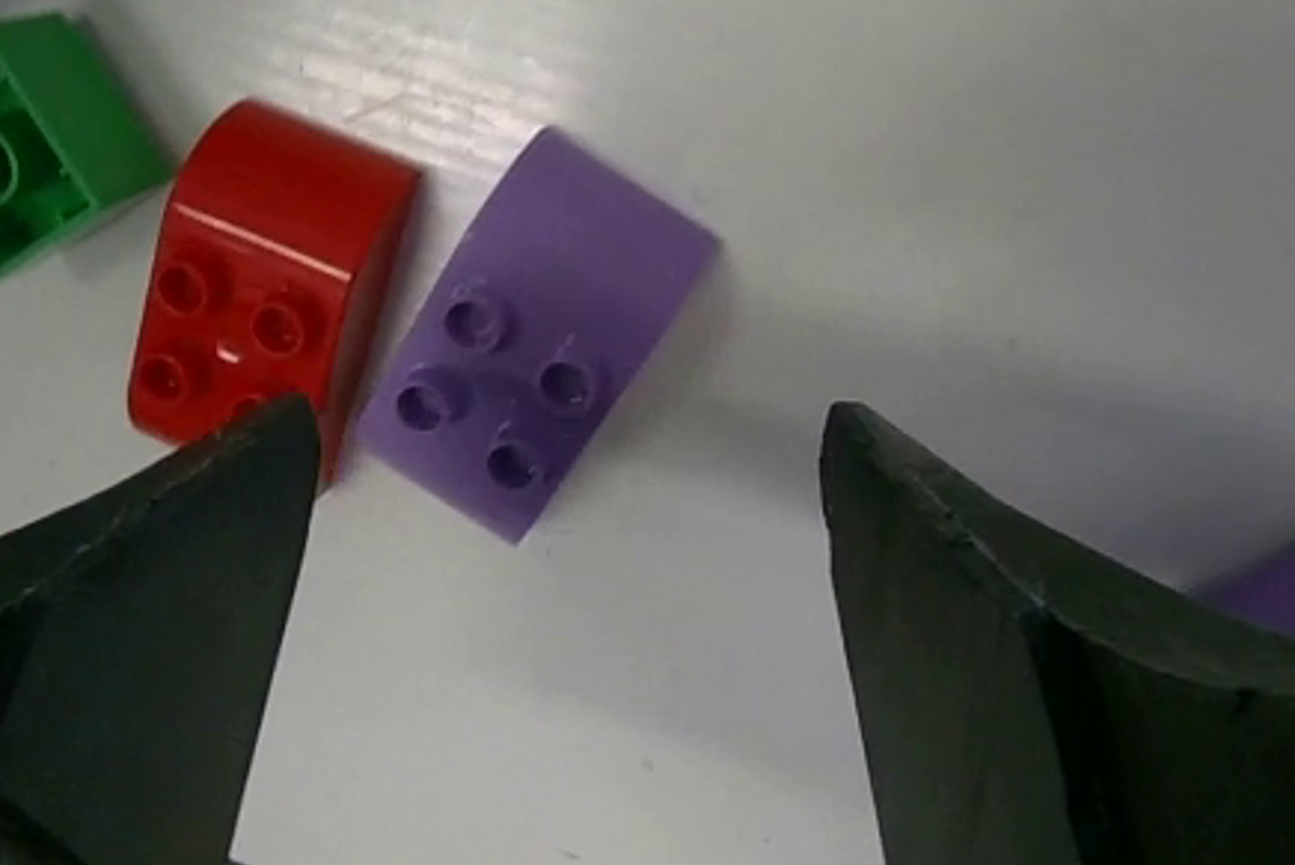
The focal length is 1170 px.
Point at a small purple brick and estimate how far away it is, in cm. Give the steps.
Position in the image: (571, 269)
Opposite edges: (430, 488), (631, 182)
Apparent size = √((631 − 430)² + (488 − 182)²) = 366 px
Real size ≈ 5.7 cm
Depth = focal length × real size / apparent size = 1170 × 5.7 / 366 = 18.2 cm
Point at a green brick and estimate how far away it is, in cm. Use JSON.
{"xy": [10, 144], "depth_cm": 17.3}
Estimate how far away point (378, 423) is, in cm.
18.1
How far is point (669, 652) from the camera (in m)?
0.205
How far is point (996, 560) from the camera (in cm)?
9.2
